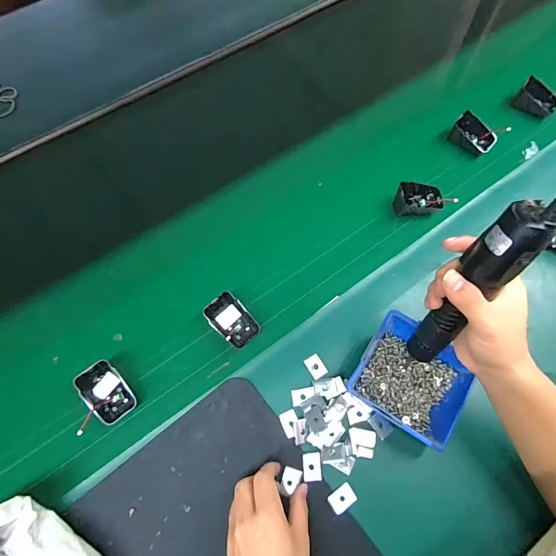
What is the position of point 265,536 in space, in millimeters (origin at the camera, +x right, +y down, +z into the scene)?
(-10, 230, 317)

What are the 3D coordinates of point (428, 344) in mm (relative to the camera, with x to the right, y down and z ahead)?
(157, 69, 365)

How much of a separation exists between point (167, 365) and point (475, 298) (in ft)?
1.26

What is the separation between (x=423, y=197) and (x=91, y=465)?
0.57 meters

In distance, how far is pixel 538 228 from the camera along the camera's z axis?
0.24m

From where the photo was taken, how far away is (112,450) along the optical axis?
44.5 centimetres

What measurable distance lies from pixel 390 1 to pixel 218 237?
72.04 inches

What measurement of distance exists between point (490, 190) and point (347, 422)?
0.39 m

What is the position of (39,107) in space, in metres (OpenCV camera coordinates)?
(-0.552, -0.396, 0.873)

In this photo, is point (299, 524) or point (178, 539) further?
point (178, 539)

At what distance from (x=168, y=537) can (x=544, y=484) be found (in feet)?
1.28

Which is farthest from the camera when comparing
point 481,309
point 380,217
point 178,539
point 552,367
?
point 380,217

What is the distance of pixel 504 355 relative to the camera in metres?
0.30

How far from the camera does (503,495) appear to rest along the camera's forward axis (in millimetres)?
383

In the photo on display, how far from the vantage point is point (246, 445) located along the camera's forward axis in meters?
0.41

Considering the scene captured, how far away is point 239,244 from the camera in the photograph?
0.55 metres

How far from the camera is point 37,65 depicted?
84.5cm

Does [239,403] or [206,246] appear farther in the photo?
[206,246]

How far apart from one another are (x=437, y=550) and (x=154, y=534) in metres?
0.30

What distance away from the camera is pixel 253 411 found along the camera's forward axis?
0.43 m

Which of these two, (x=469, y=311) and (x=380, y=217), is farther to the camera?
(x=380, y=217)

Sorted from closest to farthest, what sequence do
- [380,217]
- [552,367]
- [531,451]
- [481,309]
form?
1. [481,309]
2. [531,451]
3. [552,367]
4. [380,217]

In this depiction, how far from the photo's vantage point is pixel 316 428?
1.351 ft
